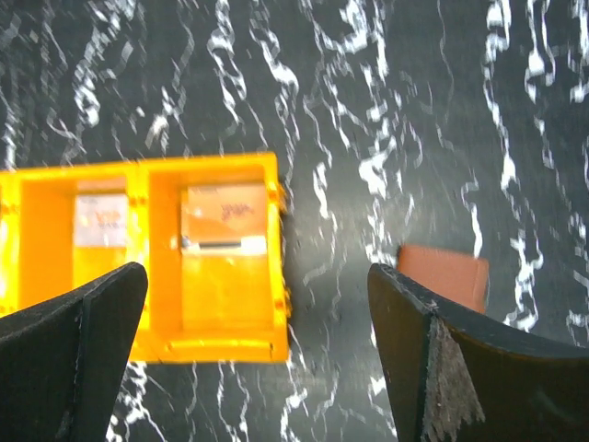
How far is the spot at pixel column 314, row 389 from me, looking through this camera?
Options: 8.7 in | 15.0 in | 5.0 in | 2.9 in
15.0 in
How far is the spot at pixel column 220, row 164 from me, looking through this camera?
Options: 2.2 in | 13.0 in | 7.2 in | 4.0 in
13.0 in
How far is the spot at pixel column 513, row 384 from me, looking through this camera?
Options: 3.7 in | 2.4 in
2.4 in
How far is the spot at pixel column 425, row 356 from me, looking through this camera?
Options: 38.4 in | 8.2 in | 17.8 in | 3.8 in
3.8 in
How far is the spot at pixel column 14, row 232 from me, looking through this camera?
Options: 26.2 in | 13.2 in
13.2 in
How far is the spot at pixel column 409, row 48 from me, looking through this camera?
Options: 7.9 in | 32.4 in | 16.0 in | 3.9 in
16.0 in
